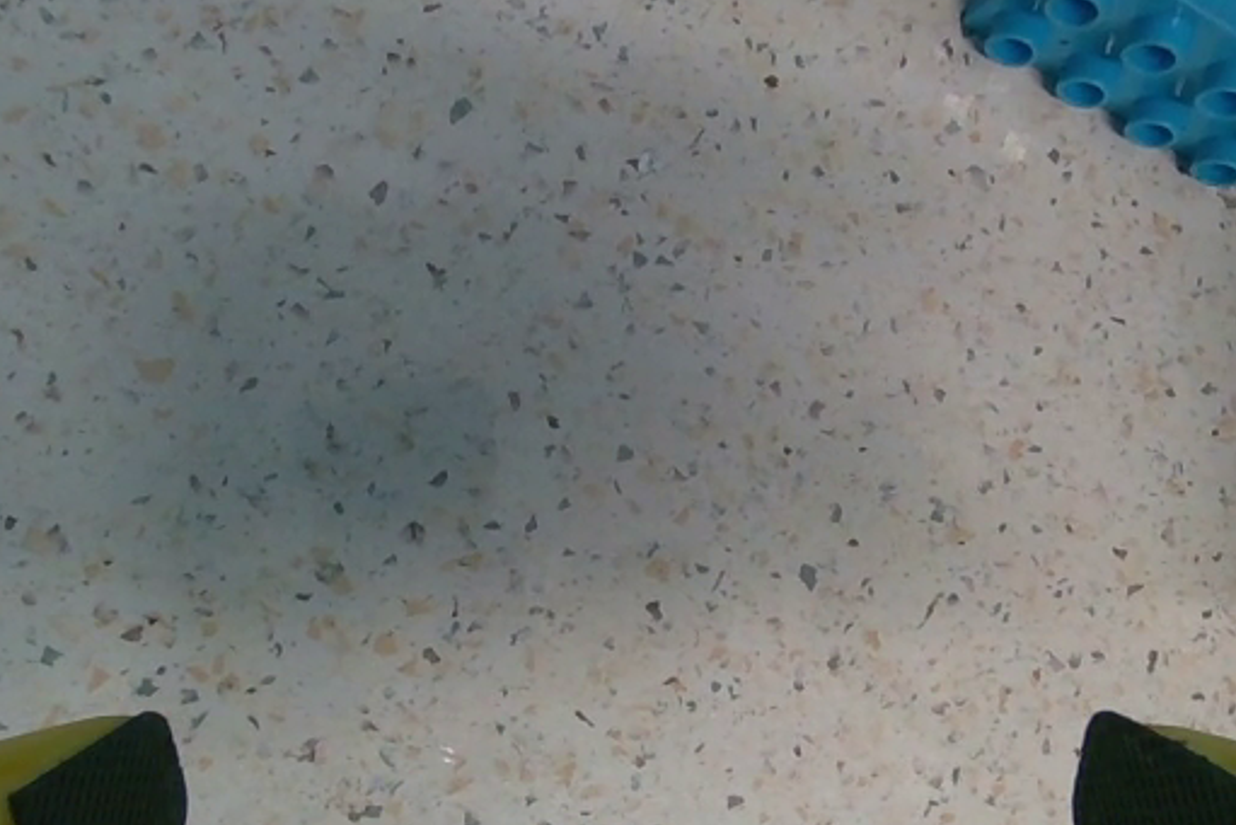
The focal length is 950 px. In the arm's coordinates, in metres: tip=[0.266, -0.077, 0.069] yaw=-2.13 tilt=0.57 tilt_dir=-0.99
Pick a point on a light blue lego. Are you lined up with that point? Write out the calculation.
Light blue lego: pixel (1162, 13)
Where the gripper would land: (535, 653)
Error right in the image: about 0.096 m
Error up in the image: about 0.103 m
Image right, in the arm's axes = (cos(yaw), sin(yaw)) = (cos(-2.13), sin(-2.13)) = (-0.531, -0.848)
Image up, in the arm's axes = (-sin(yaw), cos(yaw)) = (0.848, -0.531)
Move = error right * image right + error up * image up = 0.096 * (-0.531, -0.848) + 0.103 * (0.848, -0.531) = (0.036, -0.136) m
Goal = tip + move = (0.266, -0.077) + (0.036, -0.136) = (0.302, -0.213) m
Length of the move = sqrt(0.036^2 + (-0.136)^2) = 0.141 m
Lined up (within 0.02 m)? 0.141 >= 0.02, so no
